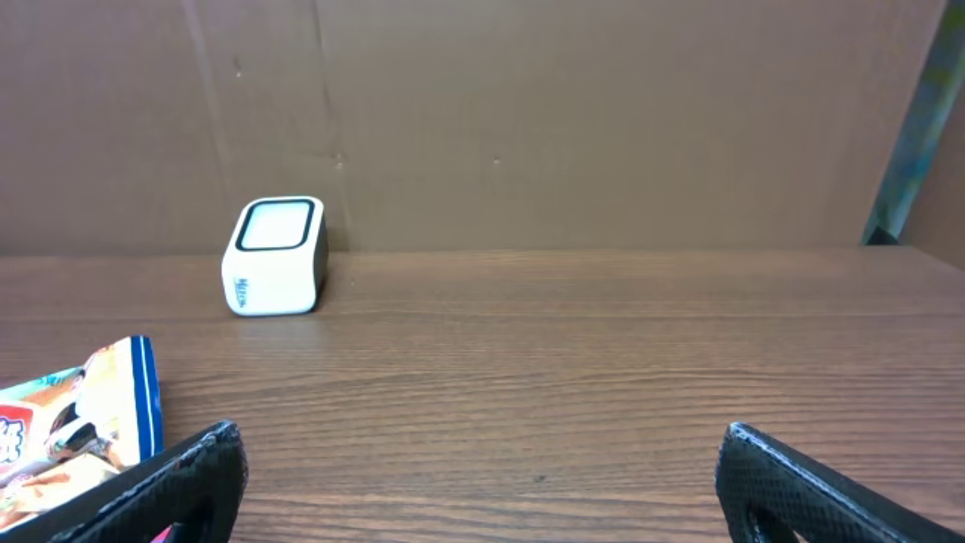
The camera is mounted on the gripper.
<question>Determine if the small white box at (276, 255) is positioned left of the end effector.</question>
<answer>yes</answer>
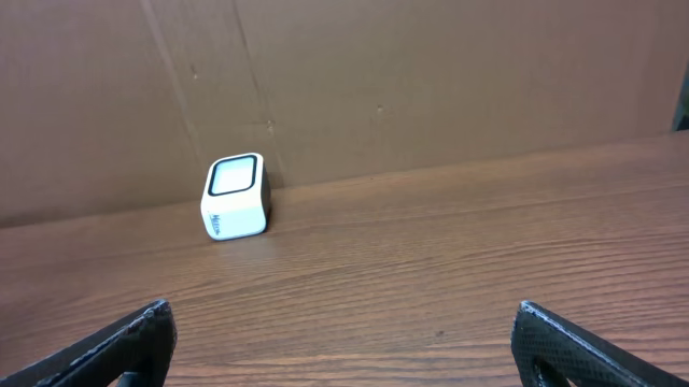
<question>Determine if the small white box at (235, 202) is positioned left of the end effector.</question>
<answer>yes</answer>
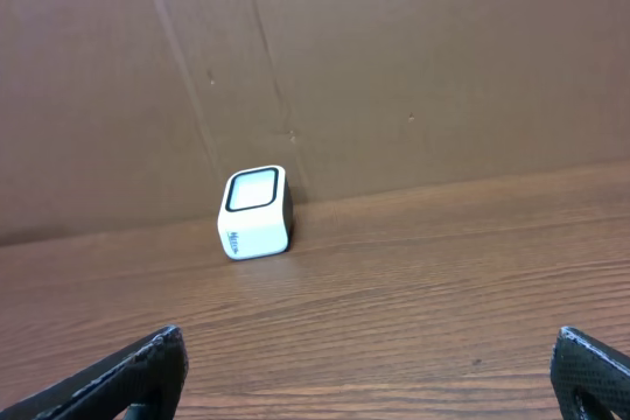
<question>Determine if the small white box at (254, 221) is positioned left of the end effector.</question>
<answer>yes</answer>
